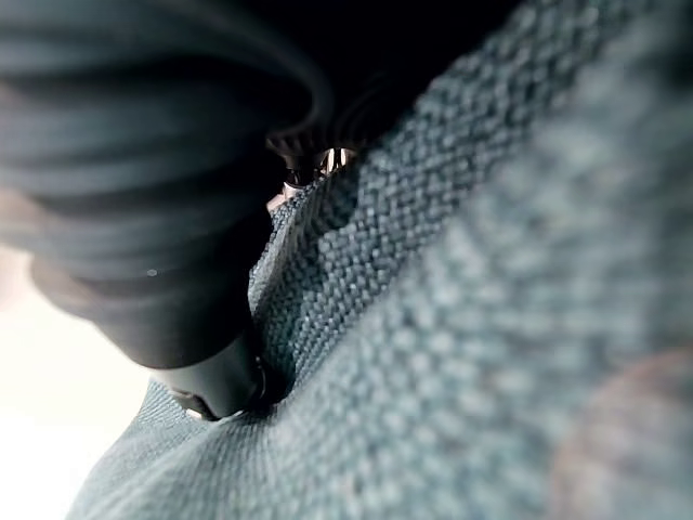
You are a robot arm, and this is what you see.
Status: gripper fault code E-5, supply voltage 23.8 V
Find the distance between the weave at pixel (456, 326) and the surface at (505, 261). I need it in cm.
1.5 centimetres
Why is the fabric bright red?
It isn't; it's blue-grey.
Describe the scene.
Coarsely woven blue-grey fabric fills much of this close-up view. A dark, ribbed part comes in from the left and its tip meets the cloth. The background is black at the top and bright white at the lower left.
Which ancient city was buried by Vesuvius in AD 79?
Pompeii
Tell me the distance from the viewpoint to the weave at pixel (456, 326). I need it in cm.
6.3 centimetres
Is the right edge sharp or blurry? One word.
Blurry
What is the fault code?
E-5
